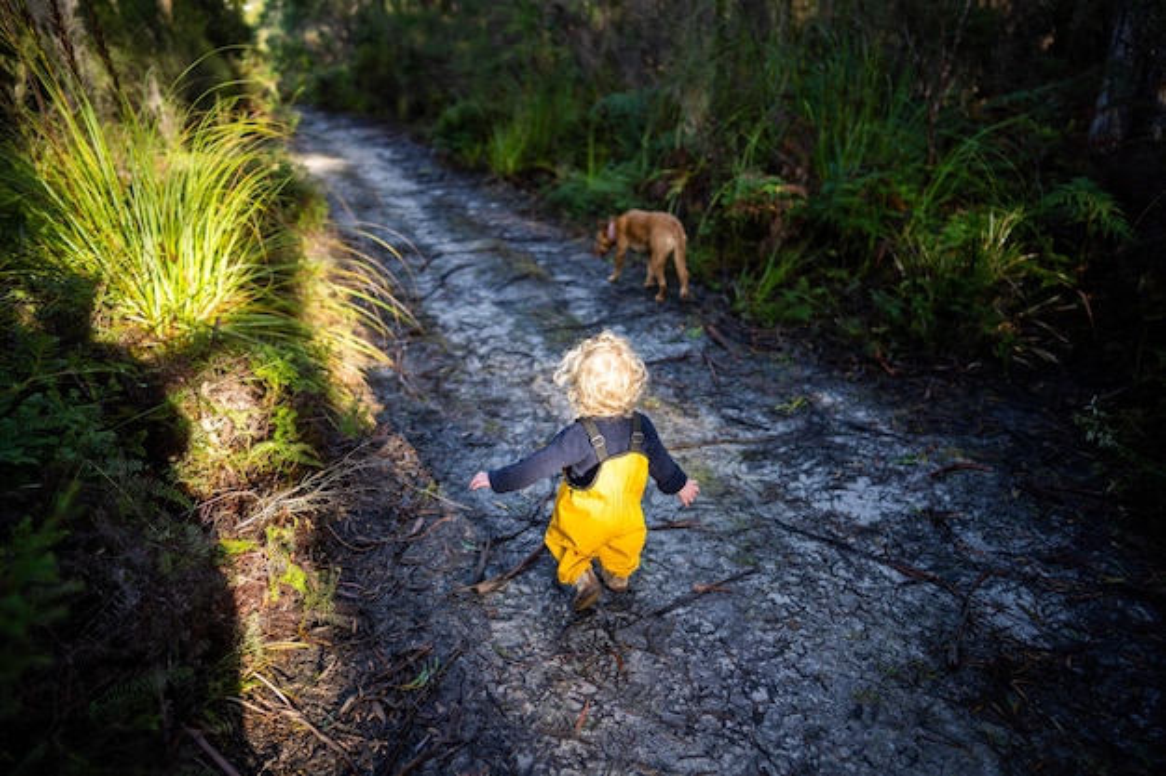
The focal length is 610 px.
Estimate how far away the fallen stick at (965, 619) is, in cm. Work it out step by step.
Endpoints: (985, 569), (949, 668)
Physical span: about 38.1 cm
Span in pixels = sqrt((985 - 949)^2 + (668 - 569)^2) = 105 px
Depth = focal length * physical span / span in pixels = 610 * 38.1 / 105 = 221.3 cm
